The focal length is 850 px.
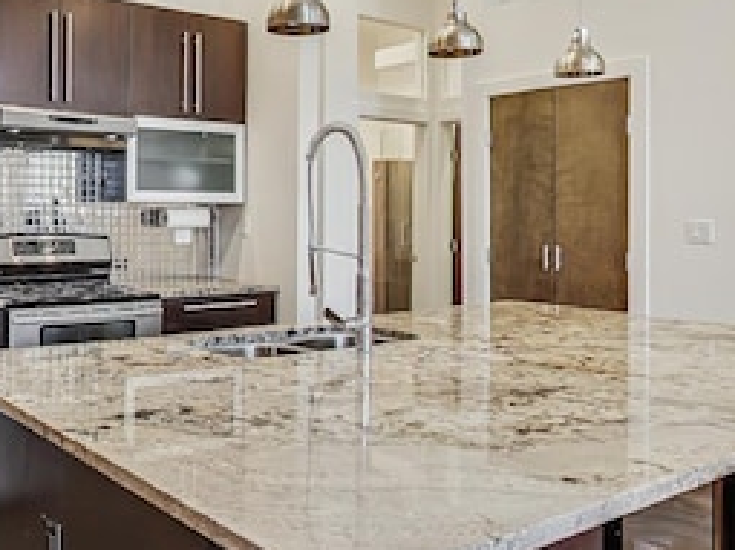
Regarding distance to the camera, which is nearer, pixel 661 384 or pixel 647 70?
pixel 661 384

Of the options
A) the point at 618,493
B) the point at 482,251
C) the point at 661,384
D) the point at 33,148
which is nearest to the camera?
the point at 618,493

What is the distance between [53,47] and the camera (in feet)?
12.8

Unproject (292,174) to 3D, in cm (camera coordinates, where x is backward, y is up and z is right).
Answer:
(-446, 53, -41)

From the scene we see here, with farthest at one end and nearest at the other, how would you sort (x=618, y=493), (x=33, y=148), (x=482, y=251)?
(x=482, y=251) > (x=33, y=148) > (x=618, y=493)

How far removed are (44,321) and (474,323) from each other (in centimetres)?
190

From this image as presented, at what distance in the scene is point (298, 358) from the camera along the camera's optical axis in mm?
2193

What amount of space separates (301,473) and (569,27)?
4376 millimetres

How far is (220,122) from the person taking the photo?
4.63 meters

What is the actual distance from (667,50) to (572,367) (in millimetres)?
3021

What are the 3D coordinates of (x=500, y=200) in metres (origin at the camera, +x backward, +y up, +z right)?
(-5.60, 0.48, 0.80)

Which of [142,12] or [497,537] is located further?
[142,12]

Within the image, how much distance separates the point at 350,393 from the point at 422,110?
5.03 meters

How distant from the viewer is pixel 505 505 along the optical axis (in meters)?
1.14

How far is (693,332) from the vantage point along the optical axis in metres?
3.00

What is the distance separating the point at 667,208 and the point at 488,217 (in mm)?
1177

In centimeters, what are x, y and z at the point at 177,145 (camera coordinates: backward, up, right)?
(-445, 70, -103)

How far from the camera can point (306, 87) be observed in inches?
174

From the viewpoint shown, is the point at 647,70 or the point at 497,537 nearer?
the point at 497,537

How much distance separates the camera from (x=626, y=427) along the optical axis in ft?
5.30

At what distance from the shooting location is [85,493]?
137 centimetres

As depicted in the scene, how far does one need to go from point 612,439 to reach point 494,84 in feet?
13.8

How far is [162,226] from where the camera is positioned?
187 inches
